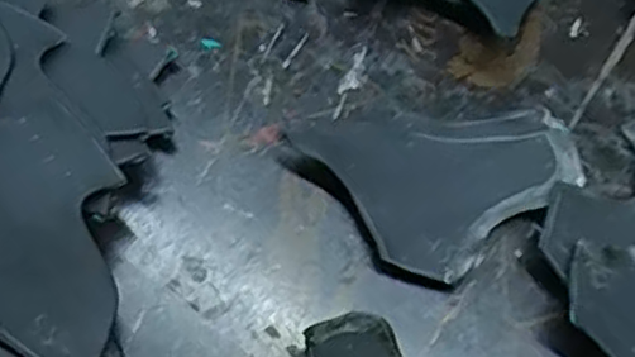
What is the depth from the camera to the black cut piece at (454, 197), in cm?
39.2
